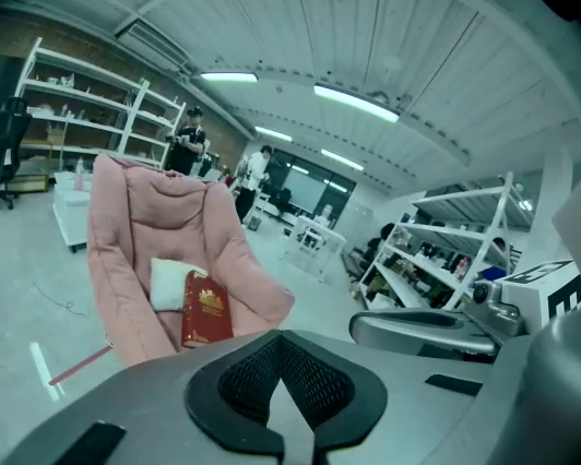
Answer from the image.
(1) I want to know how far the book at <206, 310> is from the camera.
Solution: Relative to the camera, the book at <206, 310> sits at a depth of 45.4 cm.
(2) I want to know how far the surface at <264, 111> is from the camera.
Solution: Relative to the camera, the surface at <264, 111> sits at a depth of 399.6 cm.
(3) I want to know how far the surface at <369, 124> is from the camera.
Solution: Relative to the camera, the surface at <369, 124> sits at a depth of 277.9 cm.
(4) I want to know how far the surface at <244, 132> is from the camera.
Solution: Relative to the camera, the surface at <244, 132> sits at a depth of 509.9 cm.
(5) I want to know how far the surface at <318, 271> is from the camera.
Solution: Relative to the camera, the surface at <318, 271> sits at a depth of 291.7 cm.
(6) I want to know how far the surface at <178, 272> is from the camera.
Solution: Relative to the camera, the surface at <178, 272> sits at a depth of 51.3 cm.
